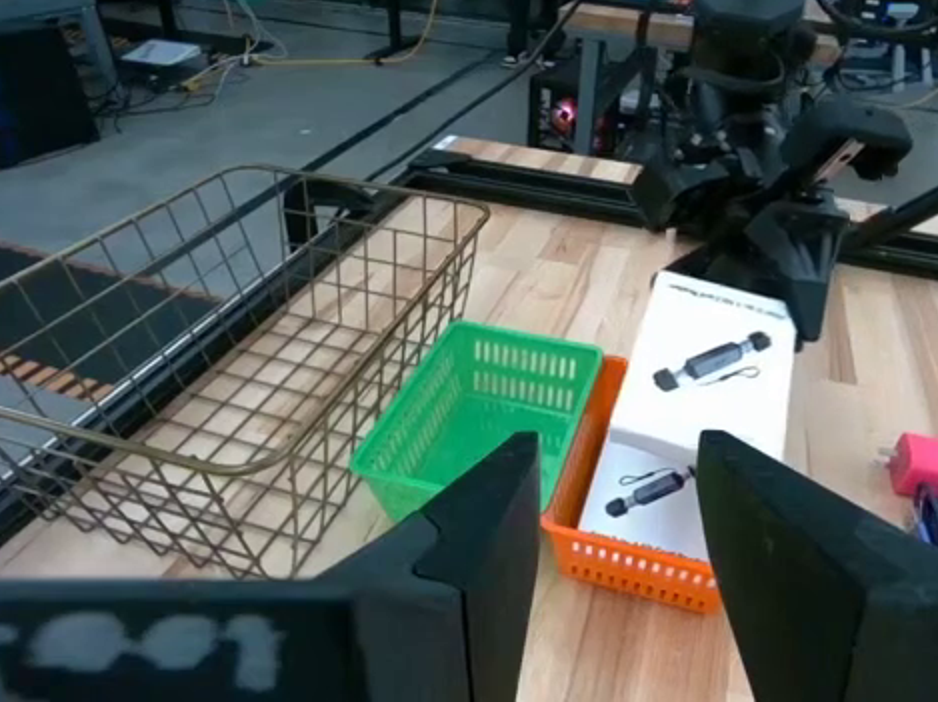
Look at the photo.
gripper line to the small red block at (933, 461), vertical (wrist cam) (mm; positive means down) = 160
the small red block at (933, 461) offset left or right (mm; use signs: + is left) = -231
